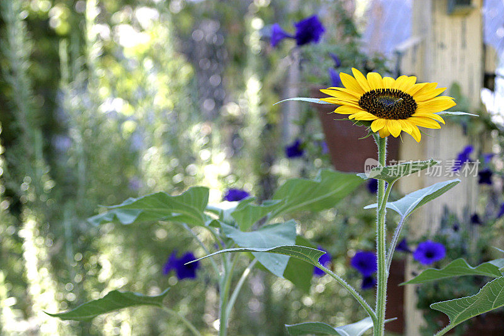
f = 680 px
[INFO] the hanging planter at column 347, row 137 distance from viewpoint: 1.3 metres.
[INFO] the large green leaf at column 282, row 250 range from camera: 0.7 metres.
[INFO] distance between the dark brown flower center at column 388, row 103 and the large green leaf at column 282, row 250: 0.2 metres.
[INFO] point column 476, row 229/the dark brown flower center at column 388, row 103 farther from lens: Point column 476, row 229.
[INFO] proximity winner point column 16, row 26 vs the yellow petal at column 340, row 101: The yellow petal at column 340, row 101.
